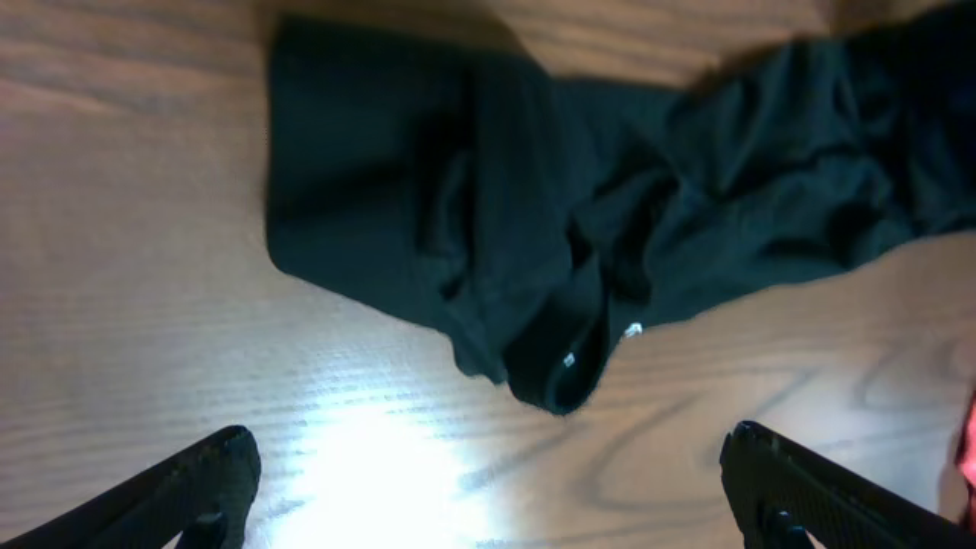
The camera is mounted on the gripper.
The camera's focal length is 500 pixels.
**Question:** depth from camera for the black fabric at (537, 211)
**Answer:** 7.8 in.

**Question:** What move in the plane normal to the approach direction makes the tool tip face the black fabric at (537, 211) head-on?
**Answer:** 0.7 in right, then 0.3 in up.

